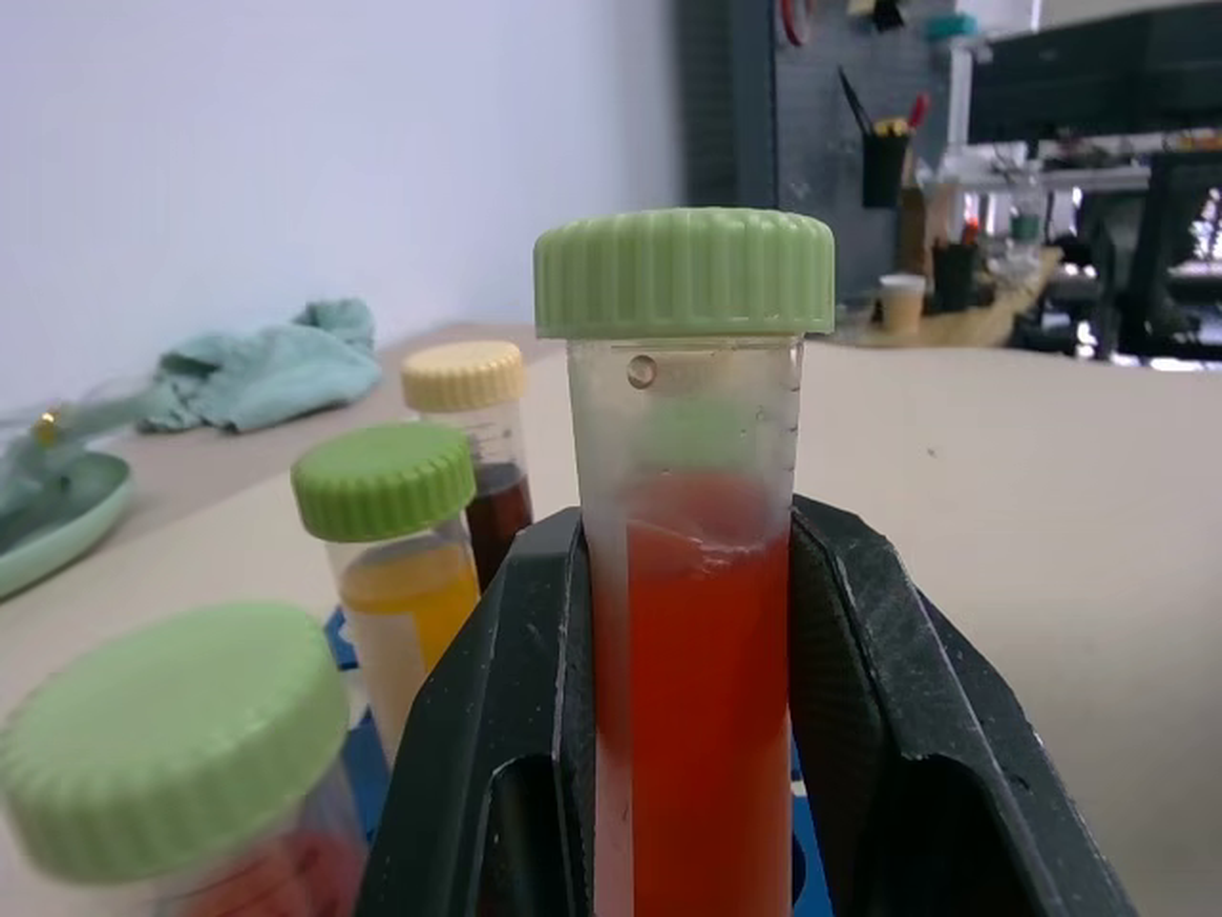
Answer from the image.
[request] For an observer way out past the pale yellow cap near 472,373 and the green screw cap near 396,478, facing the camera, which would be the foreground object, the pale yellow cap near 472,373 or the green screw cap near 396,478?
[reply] The pale yellow cap
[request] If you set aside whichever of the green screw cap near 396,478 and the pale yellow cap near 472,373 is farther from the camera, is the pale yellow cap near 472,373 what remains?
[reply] No
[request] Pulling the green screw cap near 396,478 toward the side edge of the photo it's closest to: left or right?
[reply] Left
